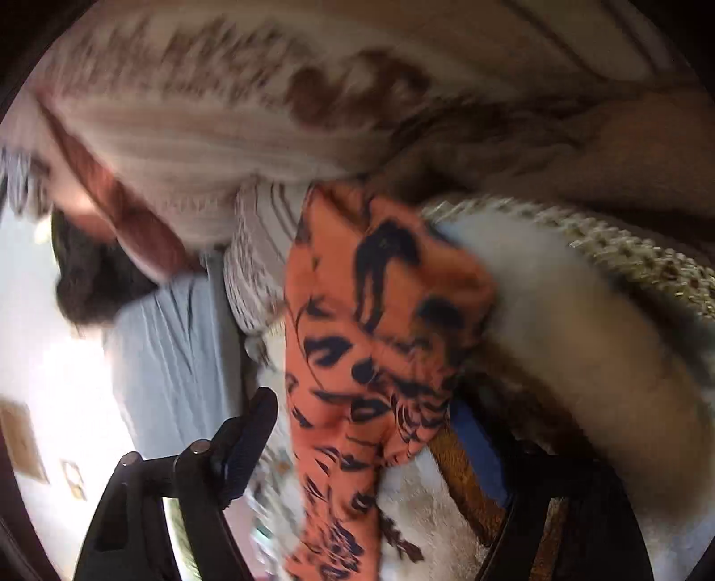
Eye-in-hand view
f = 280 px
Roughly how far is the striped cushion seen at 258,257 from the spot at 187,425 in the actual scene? 0.321 m
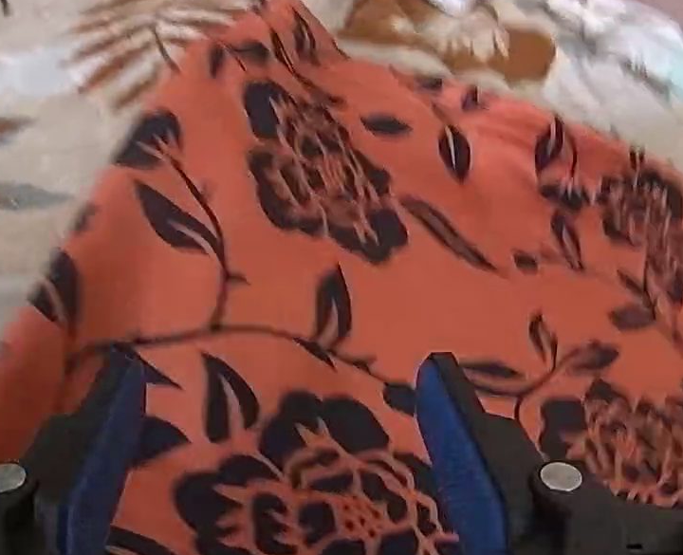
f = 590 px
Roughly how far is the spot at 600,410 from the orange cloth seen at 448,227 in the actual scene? 0.092 m
